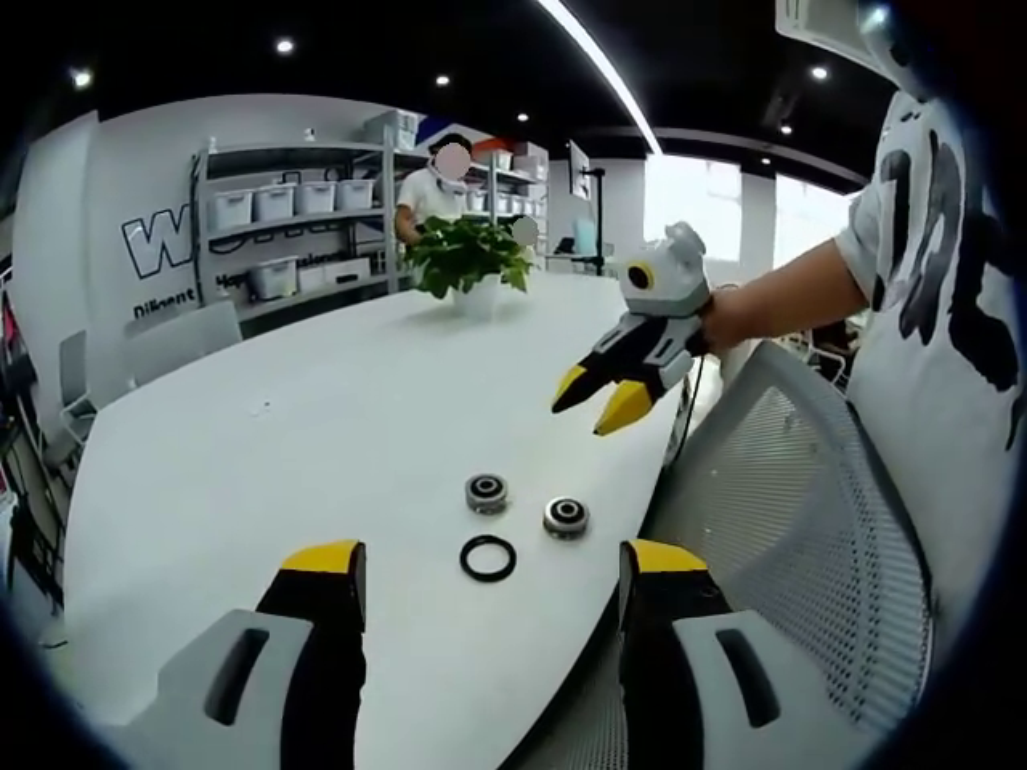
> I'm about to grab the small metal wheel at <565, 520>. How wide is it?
Probably around 1.5 inches.
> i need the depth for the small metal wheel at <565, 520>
The depth is 11.0 inches.
